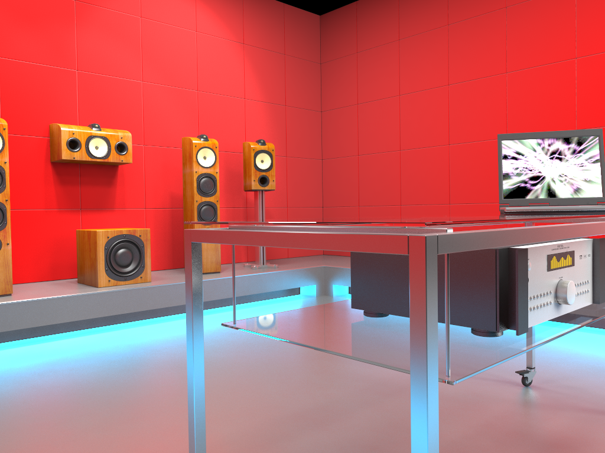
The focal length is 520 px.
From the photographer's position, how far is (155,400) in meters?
1.98

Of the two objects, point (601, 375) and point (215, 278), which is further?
point (215, 278)

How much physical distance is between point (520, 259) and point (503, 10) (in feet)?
12.4

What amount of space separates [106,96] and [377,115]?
2410mm

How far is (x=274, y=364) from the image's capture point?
2.42 m

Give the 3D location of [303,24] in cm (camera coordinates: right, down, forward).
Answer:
(1, -204, 529)

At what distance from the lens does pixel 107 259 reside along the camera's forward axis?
10.8 ft

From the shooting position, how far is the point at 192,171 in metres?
3.86

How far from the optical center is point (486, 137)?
4.16 metres

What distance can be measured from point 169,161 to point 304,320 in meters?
3.45

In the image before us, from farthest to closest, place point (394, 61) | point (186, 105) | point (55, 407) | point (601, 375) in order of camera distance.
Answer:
point (394, 61), point (186, 105), point (601, 375), point (55, 407)

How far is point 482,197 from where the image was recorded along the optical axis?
13.8 feet

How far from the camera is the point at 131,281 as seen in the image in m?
3.42

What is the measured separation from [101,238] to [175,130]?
136cm

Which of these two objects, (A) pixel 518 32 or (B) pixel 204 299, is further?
(A) pixel 518 32

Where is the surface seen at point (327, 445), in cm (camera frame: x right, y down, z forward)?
(8, 66, 158)

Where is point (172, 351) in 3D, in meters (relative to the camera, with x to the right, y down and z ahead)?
(-0.67, 0.64, 2.68)

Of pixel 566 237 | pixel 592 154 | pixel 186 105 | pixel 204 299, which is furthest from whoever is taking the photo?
pixel 186 105

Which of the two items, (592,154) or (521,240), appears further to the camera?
(592,154)

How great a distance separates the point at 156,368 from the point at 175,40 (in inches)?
115

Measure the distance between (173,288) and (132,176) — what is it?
112 cm

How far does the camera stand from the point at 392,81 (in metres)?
4.81

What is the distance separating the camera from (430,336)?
0.63 metres
